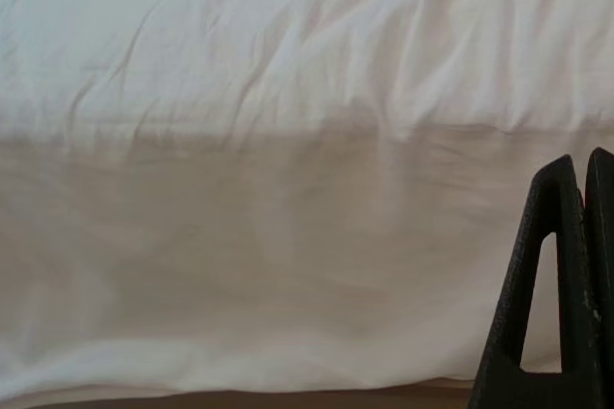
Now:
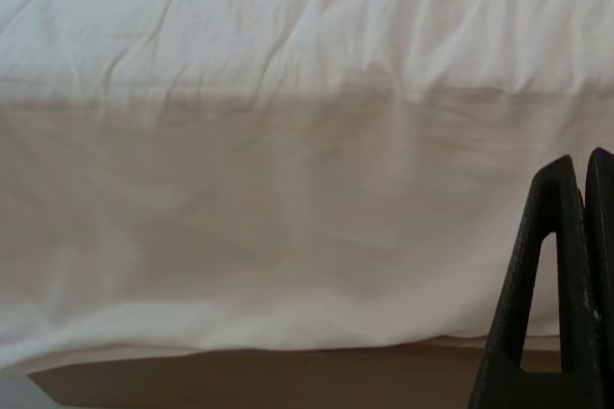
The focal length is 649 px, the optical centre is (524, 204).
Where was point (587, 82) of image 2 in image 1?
[587, 118]
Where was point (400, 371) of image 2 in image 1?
[394, 402]
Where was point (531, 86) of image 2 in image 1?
[526, 122]
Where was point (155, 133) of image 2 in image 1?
[124, 171]
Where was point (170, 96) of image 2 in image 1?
[138, 133]
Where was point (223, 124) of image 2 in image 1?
[196, 162]
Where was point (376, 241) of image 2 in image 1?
[363, 282]
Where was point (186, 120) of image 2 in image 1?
[156, 158]
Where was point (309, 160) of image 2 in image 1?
[290, 199]
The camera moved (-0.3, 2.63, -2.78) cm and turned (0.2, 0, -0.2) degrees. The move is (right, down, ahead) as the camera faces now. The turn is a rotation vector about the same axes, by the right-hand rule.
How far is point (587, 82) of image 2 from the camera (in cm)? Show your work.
Match in image 1: (587, 118)
Lens distortion: small
With the camera's turn undone = (587, 118) rotated by (-0.2, 0, 0.2) degrees = (587, 121)
Shift in y = 121 - 82 = 39 px
Pixels from centre = 121 - 204 = -83 px
Depth = (focal length × move down - pixels from centre × move ahead) / shift = (649 × 2.63 - (-83) × (-2.78)) / 39 = (1706.87 - 230.74) / 39 = 1476.13 / 39 = 37.8 cm
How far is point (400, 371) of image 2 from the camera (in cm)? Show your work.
Match in image 1: (394, 402)
Lens distortion: small
With the camera's turn undone = (394, 402) rotated by (-0.2, 0, 0.2) degrees = (393, 404)
Shift in y = 404 - 371 = 33 px
Pixels from centre = 404 - 204 = 200 px
Depth = (focal length × move down - pixels from centre × move ahead) / shift = (649 × 2.63 - 200 × (-2.78)) / 33 = (1706.87 - (-556)) / 33 = 2262.87 / 33 = 68.6 cm
